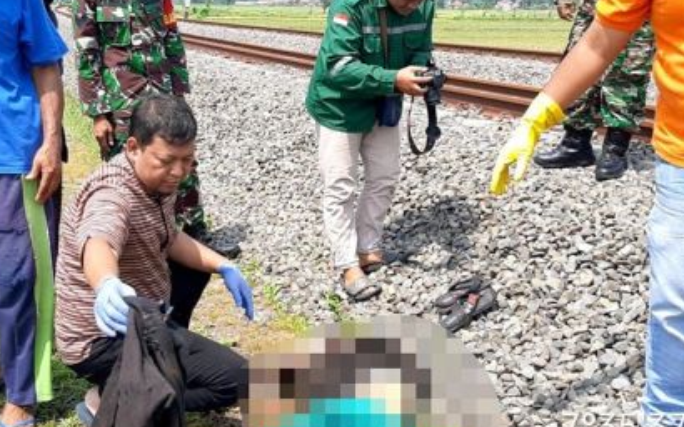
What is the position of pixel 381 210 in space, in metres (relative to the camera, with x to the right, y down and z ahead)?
(0.25, -0.02, 4.92)

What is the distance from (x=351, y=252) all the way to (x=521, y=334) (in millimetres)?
1354

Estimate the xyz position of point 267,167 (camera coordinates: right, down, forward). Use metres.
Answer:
(-0.72, -0.45, 7.35)

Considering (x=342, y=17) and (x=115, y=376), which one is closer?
(x=115, y=376)

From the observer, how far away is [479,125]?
7.12 metres

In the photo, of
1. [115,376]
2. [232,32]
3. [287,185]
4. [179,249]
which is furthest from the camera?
[232,32]

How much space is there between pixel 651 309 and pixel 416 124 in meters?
4.92

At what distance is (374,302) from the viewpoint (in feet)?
15.1

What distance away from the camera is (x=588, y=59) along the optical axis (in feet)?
9.30

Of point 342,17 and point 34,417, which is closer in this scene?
point 34,417

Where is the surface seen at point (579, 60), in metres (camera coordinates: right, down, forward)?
(0.89, -0.58, 2.85)

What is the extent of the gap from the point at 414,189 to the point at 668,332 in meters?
3.00

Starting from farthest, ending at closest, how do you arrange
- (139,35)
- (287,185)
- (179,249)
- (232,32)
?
(232,32) → (287,185) → (139,35) → (179,249)

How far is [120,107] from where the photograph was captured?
5180 mm

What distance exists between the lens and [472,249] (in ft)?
15.3

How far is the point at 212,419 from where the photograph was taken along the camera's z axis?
3.78 metres

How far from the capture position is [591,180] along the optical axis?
507cm

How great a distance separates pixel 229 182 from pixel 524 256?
12.5 ft

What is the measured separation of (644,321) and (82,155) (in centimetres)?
749

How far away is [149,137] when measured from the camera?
9.74 feet

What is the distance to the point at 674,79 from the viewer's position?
8.58ft

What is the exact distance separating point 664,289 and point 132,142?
2.13m

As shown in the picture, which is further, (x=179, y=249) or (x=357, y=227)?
(x=357, y=227)
